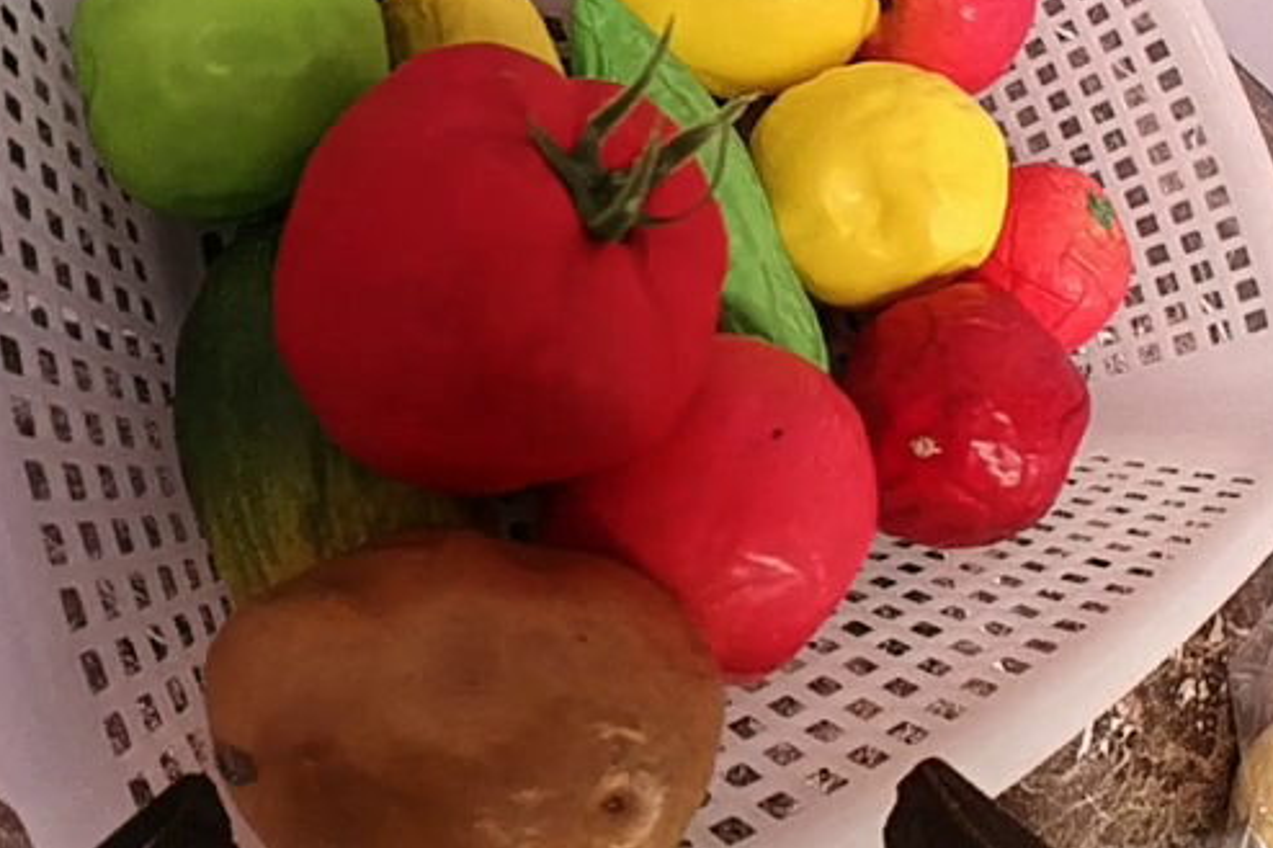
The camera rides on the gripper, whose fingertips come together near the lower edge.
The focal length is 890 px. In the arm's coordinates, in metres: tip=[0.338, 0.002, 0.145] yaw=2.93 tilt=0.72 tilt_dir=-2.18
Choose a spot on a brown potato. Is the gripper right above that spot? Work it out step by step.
Brown potato: pixel (465, 728)
Where the gripper would land: (523, 791)
Gap right in the picture ≈ -0.007 m
Gap up in the picture ≈ 0.010 m
Picture right, in the arm's axes = (cos(yaw), sin(yaw)) = (cos(2.93), sin(2.93)) = (-0.978, 0.210)
Picture up, in the arm's axes = (-sin(yaw), cos(yaw)) = (-0.210, -0.978)
Move = gap right × picture right + gap up × picture up = -0.007 × (-0.978, 0.210) + 0.010 × (-0.210, -0.978) = (0.005, -0.011) m
Goal = tip + move = (0.338, 0.002) + (0.005, -0.011) = (0.343, -0.009) m
Distance to move = √(0.005² + (-0.011)²) = 0.012 m
Lined up (within 0.02 m)? 0.012 < 0.02, so yes
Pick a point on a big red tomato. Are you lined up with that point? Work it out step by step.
Big red tomato: pixel (490, 264)
Where the gripper would land: (523, 791)
Gap right in the picture ≈ -0.005 m
Gap up in the picture ≈ 0.071 m
Picture right, in the arm's axes = (cos(yaw), sin(yaw)) = (cos(2.93), sin(2.93)) = (-0.978, 0.210)
Picture up, in the arm's axes = (-sin(yaw), cos(yaw)) = (-0.210, -0.978)
Move = gap right × picture right + gap up × picture up = -0.005 × (-0.978, 0.210) + 0.071 × (-0.210, -0.978) = (-0.010, -0.070) m
Goal = tip + move = (0.338, 0.002) + (-0.010, -0.070) = (0.328, -0.068) m
Distance to move = √((-0.010)² + (-0.070)²) = 0.071 m
Lined up (within 0.02 m)? 0.071 ≥ 0.02, so no
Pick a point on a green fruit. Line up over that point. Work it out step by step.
Green fruit: pixel (217, 45)
Where the gripper would land: (523, 791)
Gap right in the picture ≈ -0.050 m
Gap up in the picture ≈ 0.127 m
Picture right, in the arm's axes = (cos(yaw), sin(yaw)) = (cos(2.93), sin(2.93)) = (-0.978, 0.210)
Picture up, in the arm's axes = (-sin(yaw), cos(yaw)) = (-0.210, -0.978)
Move = gap right × picture right + gap up × picture up = -0.050 × (-0.978, 0.210) + 0.127 × (-0.210, -0.978) = (0.022, -0.135) m
Goal = tip + move = (0.338, 0.002) + (0.022, -0.135) = (0.360, -0.133) m
Distance to move = √(0.022² + (-0.135)²) = 0.137 m
Lined up before the move (within 0.02 m)? 0.137 ≥ 0.02, so no
